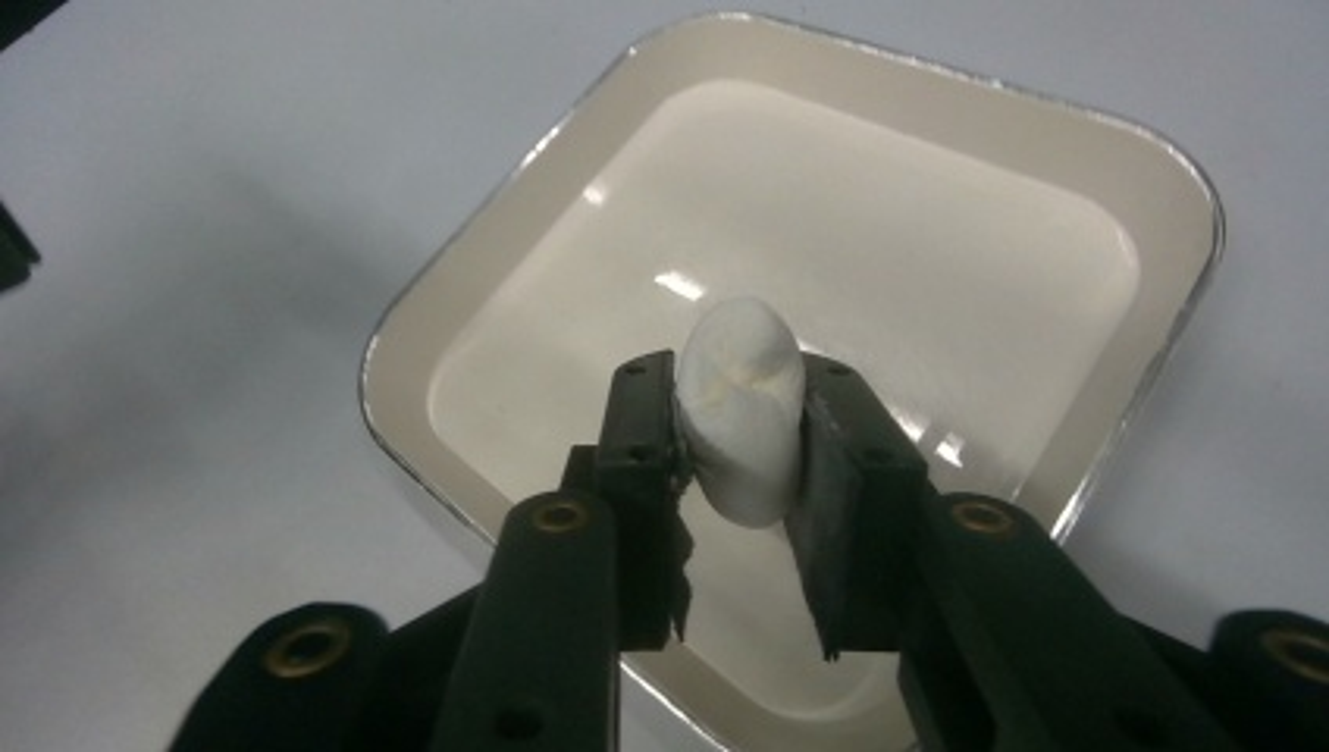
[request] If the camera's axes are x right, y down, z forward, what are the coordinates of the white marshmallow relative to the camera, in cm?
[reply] (1.1, 0.4, 8.7)
